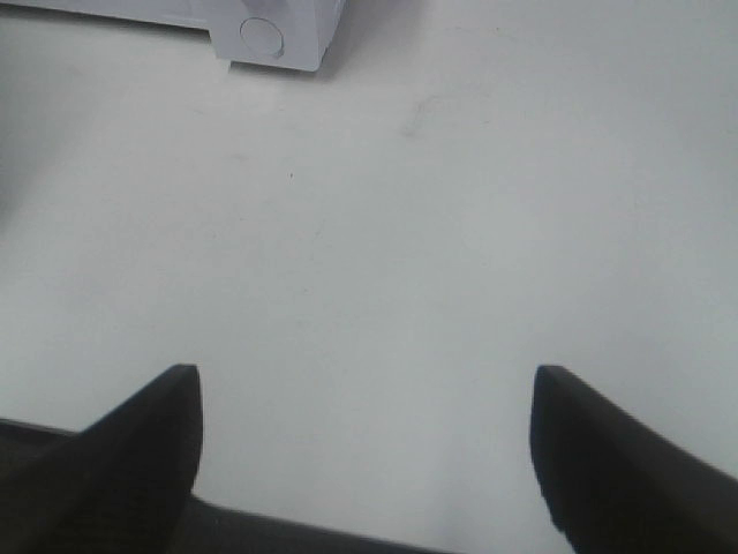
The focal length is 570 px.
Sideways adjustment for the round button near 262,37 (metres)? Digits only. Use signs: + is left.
0.079
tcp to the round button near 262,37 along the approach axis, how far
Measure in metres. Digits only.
0.406
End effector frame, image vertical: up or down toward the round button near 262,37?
up
